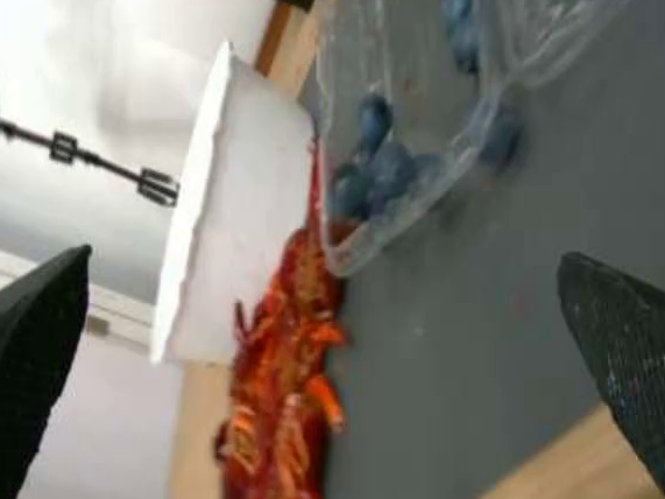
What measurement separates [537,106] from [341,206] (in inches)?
3.45

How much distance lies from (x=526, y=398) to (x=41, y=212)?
101.6 cm

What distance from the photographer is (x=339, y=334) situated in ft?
1.08

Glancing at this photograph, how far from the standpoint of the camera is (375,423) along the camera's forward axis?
28.5 centimetres

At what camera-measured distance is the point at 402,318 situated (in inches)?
11.16

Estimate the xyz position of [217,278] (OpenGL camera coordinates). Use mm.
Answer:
(-89, -17, -429)

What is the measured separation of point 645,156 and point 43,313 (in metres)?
0.16

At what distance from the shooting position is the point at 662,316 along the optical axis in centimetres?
9.4

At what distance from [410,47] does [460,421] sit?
18.3 cm

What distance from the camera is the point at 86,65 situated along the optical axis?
87.1 centimetres

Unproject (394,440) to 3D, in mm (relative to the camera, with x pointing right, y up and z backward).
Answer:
(28, -66, -266)

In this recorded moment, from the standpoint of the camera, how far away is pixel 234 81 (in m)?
0.45

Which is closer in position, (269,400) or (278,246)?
(269,400)

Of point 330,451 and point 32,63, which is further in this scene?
point 32,63

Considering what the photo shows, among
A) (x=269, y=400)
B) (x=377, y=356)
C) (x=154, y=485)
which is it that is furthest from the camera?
(x=154, y=485)

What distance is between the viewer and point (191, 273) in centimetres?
42.1

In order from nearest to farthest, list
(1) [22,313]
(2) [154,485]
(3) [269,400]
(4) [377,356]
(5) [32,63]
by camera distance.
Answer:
(1) [22,313], (4) [377,356], (3) [269,400], (5) [32,63], (2) [154,485]

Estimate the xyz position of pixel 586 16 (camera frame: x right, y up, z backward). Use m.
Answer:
(0.085, 0.058, -0.198)

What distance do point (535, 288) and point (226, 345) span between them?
31.4 centimetres

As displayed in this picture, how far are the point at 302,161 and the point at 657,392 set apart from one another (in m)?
0.39

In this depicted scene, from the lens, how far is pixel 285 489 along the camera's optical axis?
31.9 cm

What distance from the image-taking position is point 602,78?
7.66 inches

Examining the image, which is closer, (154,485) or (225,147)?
(225,147)
